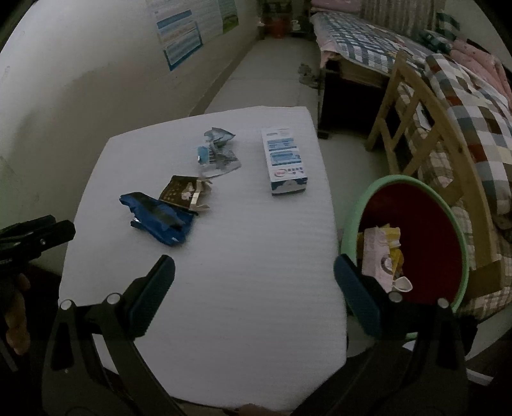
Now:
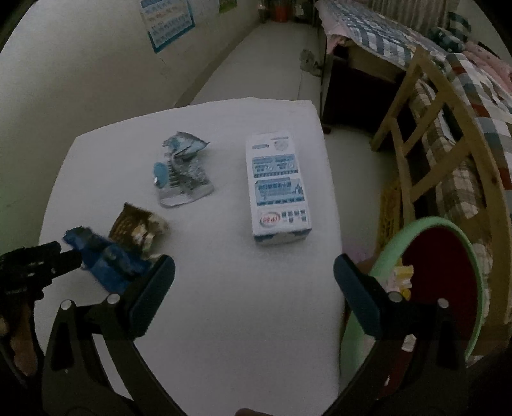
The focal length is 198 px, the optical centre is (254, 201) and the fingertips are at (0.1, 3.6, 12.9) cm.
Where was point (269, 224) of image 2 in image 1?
[280, 175]
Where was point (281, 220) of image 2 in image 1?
[287, 173]
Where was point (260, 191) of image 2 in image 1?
[273, 158]
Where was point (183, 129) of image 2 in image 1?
[216, 126]
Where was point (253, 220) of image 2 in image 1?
[270, 174]
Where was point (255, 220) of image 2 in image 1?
[271, 173]
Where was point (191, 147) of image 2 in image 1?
[223, 137]
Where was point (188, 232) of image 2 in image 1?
[223, 192]
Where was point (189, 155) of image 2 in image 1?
[222, 142]
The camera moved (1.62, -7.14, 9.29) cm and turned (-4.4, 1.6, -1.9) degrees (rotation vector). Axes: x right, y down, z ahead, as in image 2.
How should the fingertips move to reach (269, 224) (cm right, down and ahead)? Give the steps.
In image 1: (280, 175)
Lens distortion: small
With the camera's turn undone = (280, 175) rotated by (4.4, -1.6, 1.9) degrees = (276, 160)
Parallax in y = 160 − 224 = -64 px
Pixels from centre = 160 − 201 = -41 px
Depth = (focal length × move down − pixels from centre × move ahead) / parallax = (198 × (-7.14) − (-41) × 9.29) / (-64) = (-1413.72 − (-380.89)) / (-64) = -1032.83 / (-64) = 16.1 cm
Right of the camera = (x − centre x) × depth / focal length = (269 − 254) × 16.1 / 198 = 1.2 cm
Down from the camera = (y − centre y) × depth / focal length = (224 − 201) × 16.1 / 198 = 1.9 cm
From the fingertips = (right, down, depth) − fingertips = (1.2, 1.9, 16.1) − (0.1, 3.6, 12.9) = (1.1, -1.7, 3.2) cm
Between the fingers? no
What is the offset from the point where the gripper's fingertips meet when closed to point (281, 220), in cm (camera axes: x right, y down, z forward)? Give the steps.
In image 1: (287, 173)
Lens distortion: small
With the camera's turn undone = (287, 173) rotated by (4.4, -1.6, 1.9) degrees = (283, 158)
Parallax in y = 158 − 220 = -62 px
Pixels from centre = 158 − 201 = -43 px
Depth = (focal length × move down − pixels from centre × move ahead) / parallax = (198 × (-7.14) − (-43) × 9.29) / (-62) = (-1413.72 − (-399.47)) / (-62) = -1014.25 / (-62) = 16.4 cm
Right of the camera = (x − centre x) × depth / focal length = (281 − 254) × 16.4 / 198 = 2.2 cm
Down from the camera = (y − centre y) × depth / focal length = (220 − 201) × 16.4 / 198 = 1.6 cm
From the fingertips = (right, down, depth) − fingertips = (2.2, 1.6, 16.4) − (0.1, 3.6, 12.9) = (2.1, -2.0, 3.5) cm
Between the fingers? no
